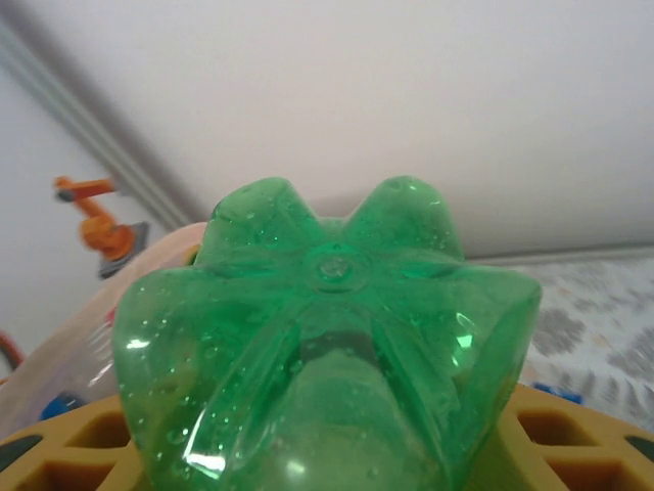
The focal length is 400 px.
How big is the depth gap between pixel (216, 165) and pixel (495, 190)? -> Approx. 6 inches.
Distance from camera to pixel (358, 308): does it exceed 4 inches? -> No.
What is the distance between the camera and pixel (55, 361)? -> Approx. 14 inches.
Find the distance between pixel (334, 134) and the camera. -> Approx. 22 inches.
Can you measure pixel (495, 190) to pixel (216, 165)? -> Approx. 17 inches.
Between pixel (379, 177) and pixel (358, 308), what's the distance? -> Approx. 21 inches.
